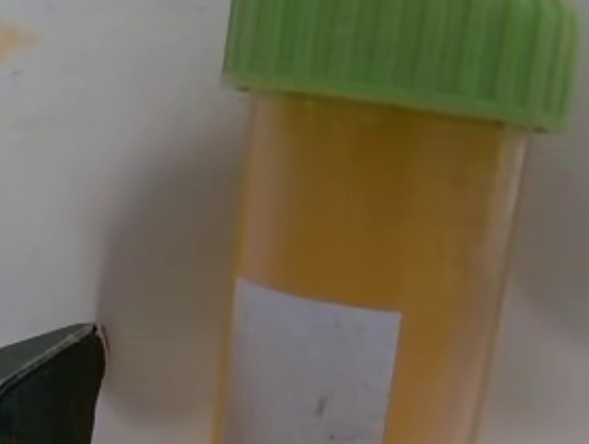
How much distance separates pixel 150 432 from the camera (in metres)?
0.111

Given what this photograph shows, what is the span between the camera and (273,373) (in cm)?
8.3

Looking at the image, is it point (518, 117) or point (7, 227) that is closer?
point (518, 117)

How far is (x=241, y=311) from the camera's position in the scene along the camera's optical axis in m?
0.088

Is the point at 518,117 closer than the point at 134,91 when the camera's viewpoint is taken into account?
Yes

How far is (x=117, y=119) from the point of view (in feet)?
0.364

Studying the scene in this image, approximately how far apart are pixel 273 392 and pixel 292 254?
1.4 centimetres

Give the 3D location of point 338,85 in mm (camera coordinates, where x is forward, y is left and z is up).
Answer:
(77, -4, 12)

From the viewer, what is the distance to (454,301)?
0.081 metres

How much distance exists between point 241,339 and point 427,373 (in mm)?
20

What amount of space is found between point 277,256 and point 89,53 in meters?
0.044

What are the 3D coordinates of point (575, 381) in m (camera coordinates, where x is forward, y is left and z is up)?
(0.099, -0.034, -0.019)

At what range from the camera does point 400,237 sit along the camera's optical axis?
79 millimetres

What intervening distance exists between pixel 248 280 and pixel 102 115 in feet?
0.121

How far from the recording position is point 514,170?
8.5 centimetres

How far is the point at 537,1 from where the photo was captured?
78mm

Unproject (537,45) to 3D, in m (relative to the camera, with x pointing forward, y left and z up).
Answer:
(0.077, -0.022, 0.016)

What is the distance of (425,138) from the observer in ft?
0.257

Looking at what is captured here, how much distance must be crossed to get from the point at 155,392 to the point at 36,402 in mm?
35
